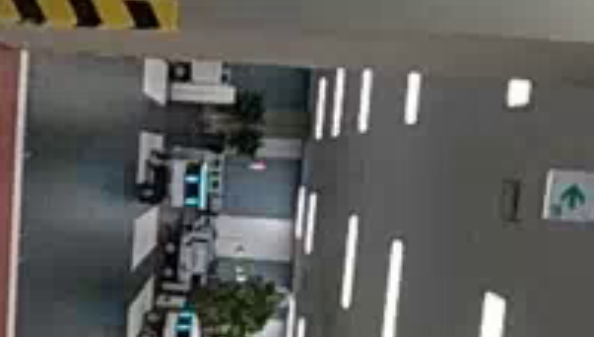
What's the 3D distance the surface at column 211, row 300 to the surface at column 542, row 300?
A straight line from the surface at column 211, row 300 to the surface at column 542, row 300 would be 5.8 meters long.
Who's closer to the camera, the surface at column 542, row 300 or the surface at column 465, row 7?
In the comparison between the surface at column 542, row 300 and the surface at column 465, row 7, the closer to the camera is the surface at column 465, row 7.
Given 20 meters, is the surface at column 211, row 300 nearer the camera than that?
Yes
Camera distance of the surface at column 255, row 214?
Along the camera's viewing axis, the surface at column 255, row 214 is 10.0 meters out.
the depth at the surface at column 264, row 175?
The camera is separated from the surface at column 264, row 175 by 10.0 meters.
I'd like the distance from the camera to the surface at column 533, row 28.
Along the camera's viewing axis, the surface at column 533, row 28 is 2.1 meters out.
Range to the surface at column 554, row 196?
The camera sees the surface at column 554, row 196 at a depth of 3.1 meters.
